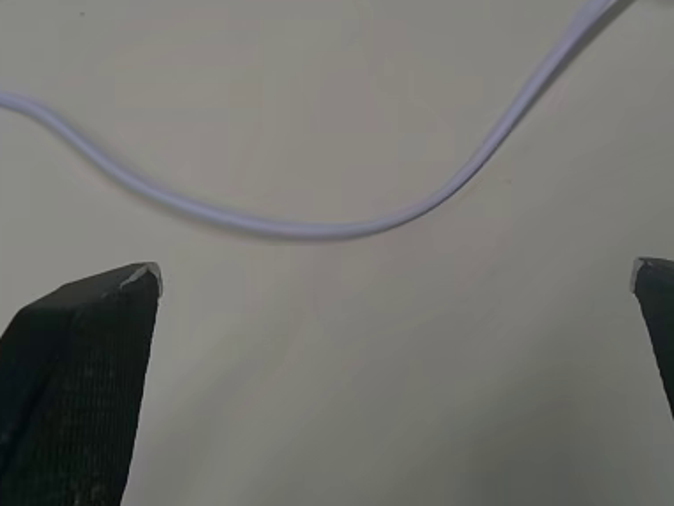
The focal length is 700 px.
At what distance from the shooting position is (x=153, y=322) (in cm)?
10.2

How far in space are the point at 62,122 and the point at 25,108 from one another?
19mm

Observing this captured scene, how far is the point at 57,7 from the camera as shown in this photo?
0.282 meters

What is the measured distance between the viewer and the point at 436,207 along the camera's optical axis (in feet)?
0.654

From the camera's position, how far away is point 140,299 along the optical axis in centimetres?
9.6

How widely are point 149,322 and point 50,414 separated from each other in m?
0.035

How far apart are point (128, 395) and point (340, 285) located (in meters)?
0.102

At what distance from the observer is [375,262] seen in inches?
7.51

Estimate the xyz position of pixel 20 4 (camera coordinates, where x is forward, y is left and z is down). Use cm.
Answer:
(28.8, 13.3, -10.5)

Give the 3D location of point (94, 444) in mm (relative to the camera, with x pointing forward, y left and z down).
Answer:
(77, 26, 21)

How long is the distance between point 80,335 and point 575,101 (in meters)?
0.180

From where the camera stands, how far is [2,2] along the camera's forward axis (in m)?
0.290

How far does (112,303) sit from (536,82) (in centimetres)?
17.2

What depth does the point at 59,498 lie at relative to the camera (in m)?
0.068

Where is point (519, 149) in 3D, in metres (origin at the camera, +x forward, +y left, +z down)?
(0.206, -0.054, -0.031)

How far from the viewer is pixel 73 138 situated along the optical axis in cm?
23.5

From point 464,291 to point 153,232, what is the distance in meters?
0.093

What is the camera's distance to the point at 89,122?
24.0 cm
